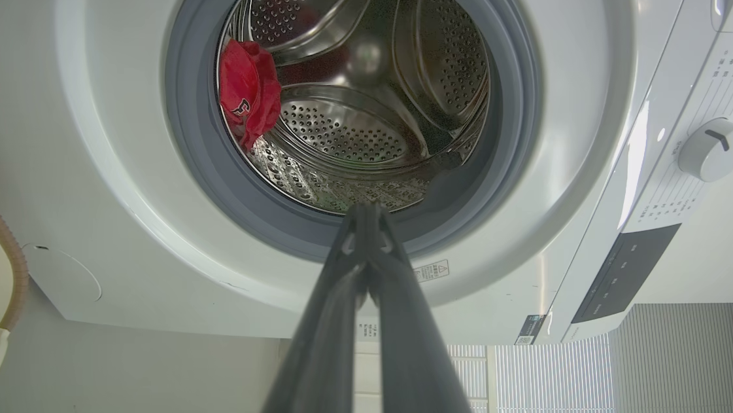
<question>Estimate the camera's range to pixel (x=495, y=4).</question>
<answer>0.240 metres</answer>
<question>please estimate depth for pixel (x=130, y=110)</question>
<answer>0.307 metres</answer>
<question>How much is the distance from pixel (x=193, y=194) to pixel (x=584, y=111)?</question>
<answer>0.401 metres</answer>
<question>Does pixel (x=571, y=152) appear closer to the camera than pixel (x=322, y=23) in this picture?</question>
<answer>yes</answer>
